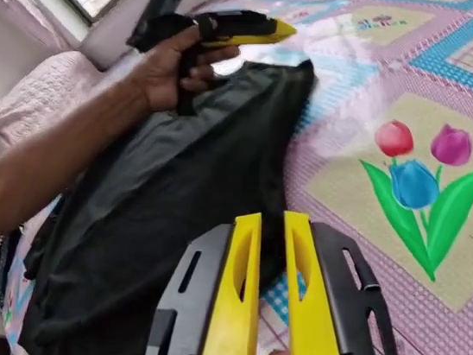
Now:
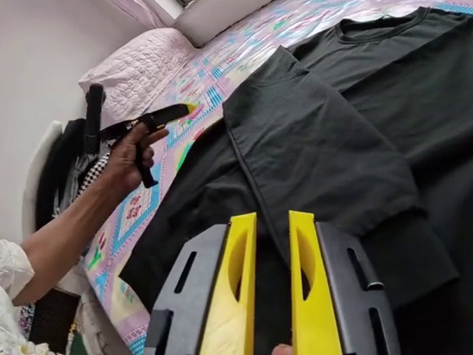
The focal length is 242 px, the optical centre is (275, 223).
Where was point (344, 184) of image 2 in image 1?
[105, 310]
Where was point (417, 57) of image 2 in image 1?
[193, 153]
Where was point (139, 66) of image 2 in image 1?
[42, 96]
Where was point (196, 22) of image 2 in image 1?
[101, 43]
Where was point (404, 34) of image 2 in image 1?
[209, 108]
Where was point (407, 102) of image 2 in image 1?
[162, 221]
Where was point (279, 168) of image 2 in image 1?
[85, 278]
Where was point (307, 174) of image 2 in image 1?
[94, 290]
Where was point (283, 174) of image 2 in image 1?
[85, 285]
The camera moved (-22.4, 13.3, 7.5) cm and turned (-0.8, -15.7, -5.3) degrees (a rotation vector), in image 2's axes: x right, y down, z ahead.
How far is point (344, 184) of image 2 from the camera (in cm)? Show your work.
Same point in image 1: (105, 310)
Lens distortion: too large to triangulate
Estimated depth ≈ 24.1 cm
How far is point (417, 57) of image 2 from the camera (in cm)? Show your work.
Same point in image 1: (193, 153)
Lens distortion: too large to triangulate
Estimated depth ≈ 27.4 cm
